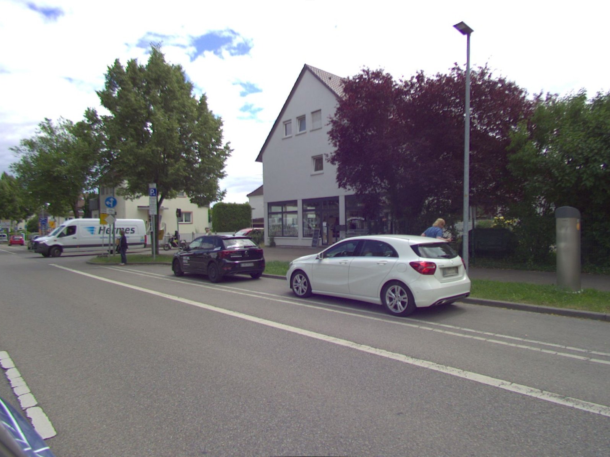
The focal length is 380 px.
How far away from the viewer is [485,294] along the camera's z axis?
26.3 ft

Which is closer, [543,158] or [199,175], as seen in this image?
[543,158]

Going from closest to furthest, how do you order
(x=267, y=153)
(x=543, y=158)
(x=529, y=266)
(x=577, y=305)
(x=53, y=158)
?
1. (x=577, y=305)
2. (x=543, y=158)
3. (x=529, y=266)
4. (x=267, y=153)
5. (x=53, y=158)

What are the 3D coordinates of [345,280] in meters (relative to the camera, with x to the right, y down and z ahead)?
(0.81, 1.01, 7.58)

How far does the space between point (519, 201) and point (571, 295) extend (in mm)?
6040

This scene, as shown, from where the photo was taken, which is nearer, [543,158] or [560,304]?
[560,304]

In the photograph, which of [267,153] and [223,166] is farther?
[267,153]

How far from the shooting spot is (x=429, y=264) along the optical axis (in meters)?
6.51

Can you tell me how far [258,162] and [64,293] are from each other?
64.5 feet

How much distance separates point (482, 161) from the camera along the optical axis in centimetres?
1232

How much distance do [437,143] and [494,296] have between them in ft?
22.6

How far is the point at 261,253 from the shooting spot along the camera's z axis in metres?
12.0

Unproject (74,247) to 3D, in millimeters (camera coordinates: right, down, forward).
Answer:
(-16039, 1290, 26797)

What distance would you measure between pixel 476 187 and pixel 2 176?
85553 millimetres

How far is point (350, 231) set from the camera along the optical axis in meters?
21.5

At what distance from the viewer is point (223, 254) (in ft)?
37.0

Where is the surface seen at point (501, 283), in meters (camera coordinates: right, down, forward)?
(4.66, 1.26, 8.93)

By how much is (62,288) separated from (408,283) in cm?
965

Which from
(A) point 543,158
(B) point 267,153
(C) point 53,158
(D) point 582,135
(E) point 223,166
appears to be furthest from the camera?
(C) point 53,158

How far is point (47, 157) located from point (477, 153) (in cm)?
3517

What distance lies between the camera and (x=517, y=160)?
11.3 m

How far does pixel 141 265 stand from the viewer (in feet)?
63.1

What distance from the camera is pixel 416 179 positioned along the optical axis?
12409 millimetres
